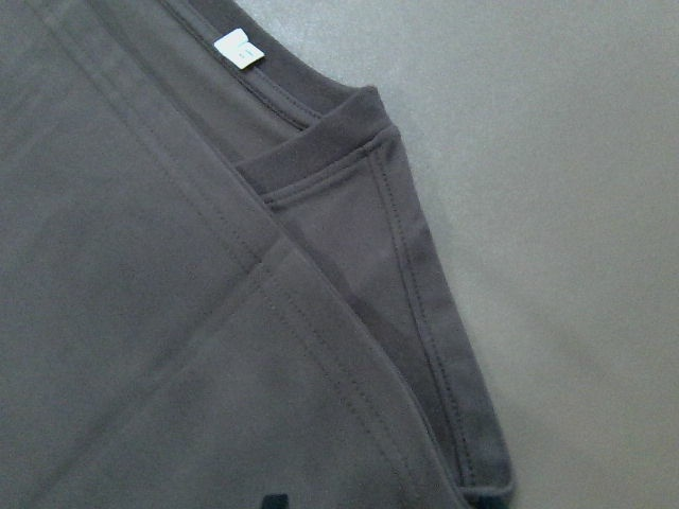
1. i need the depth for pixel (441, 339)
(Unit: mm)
I'd estimate 171 mm.
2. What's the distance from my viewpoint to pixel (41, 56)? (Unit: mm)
That's 217 mm.
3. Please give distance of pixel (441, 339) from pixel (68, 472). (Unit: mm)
About 145 mm apart.
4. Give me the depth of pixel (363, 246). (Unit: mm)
Around 181 mm.
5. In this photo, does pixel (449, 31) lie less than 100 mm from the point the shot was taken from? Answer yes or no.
no
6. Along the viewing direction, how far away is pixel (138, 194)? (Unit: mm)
About 197 mm from the camera.
